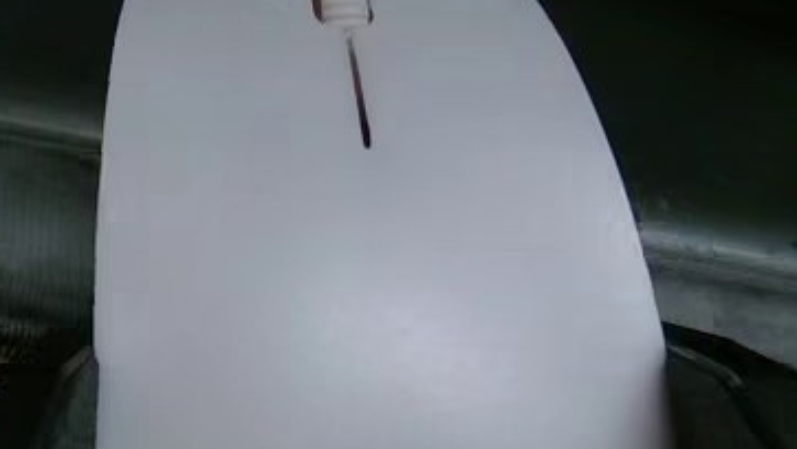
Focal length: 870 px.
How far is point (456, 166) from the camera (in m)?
0.09
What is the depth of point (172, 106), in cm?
9.5
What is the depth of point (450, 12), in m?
0.11
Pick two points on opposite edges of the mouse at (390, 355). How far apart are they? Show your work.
Real size: about 5.3 cm
Endpoints: (98, 362), (664, 349)
Size in the image = sqrt((664 - 98)^2 + (362 - 349)^2) = 566 px
